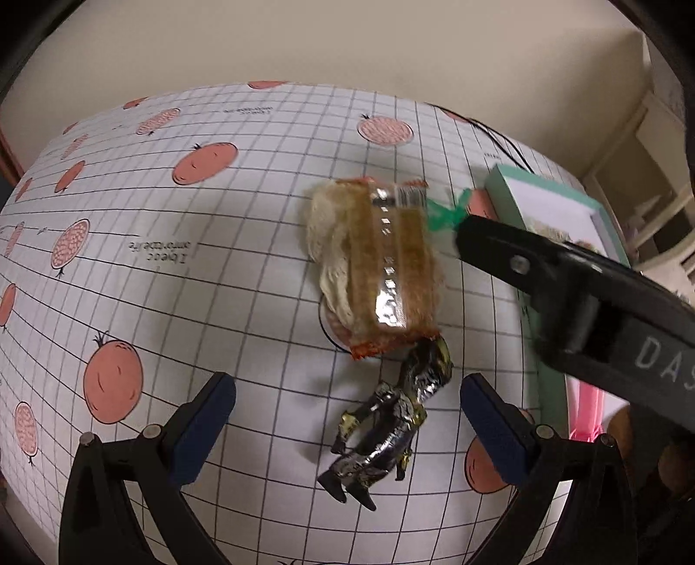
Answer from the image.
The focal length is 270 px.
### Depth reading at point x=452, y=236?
20.6 centimeters

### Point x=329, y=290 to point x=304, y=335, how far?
3.3 centimeters

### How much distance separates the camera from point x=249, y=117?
24.8 centimeters

